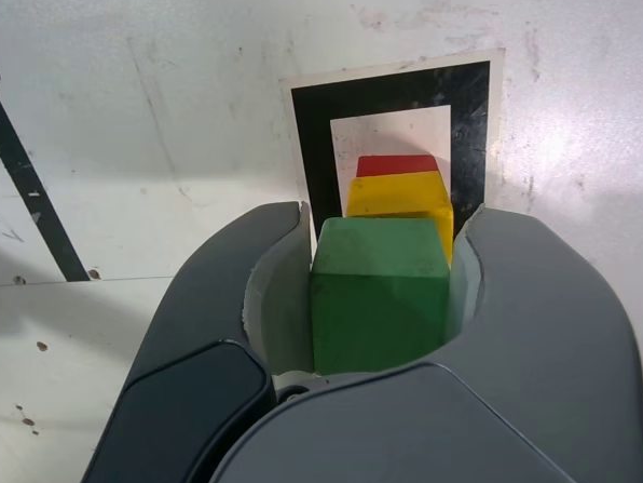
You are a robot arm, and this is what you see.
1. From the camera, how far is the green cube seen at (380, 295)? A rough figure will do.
Approximately 0.11 meters.
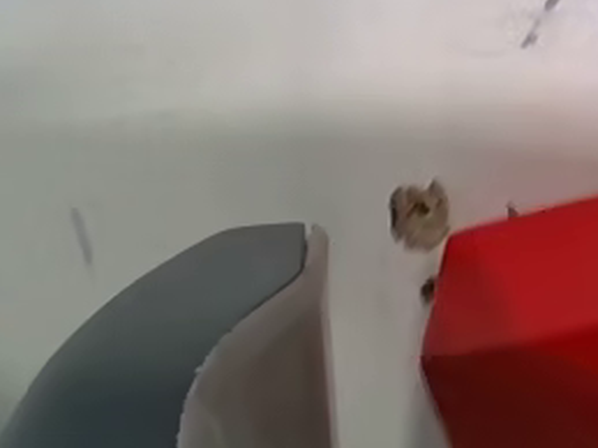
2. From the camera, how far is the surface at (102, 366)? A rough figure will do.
Approximately 0.09 meters.
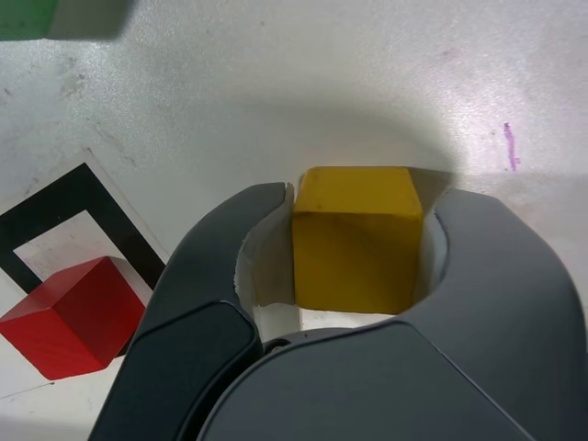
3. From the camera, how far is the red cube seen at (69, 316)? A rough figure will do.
Approximately 0.16 meters.
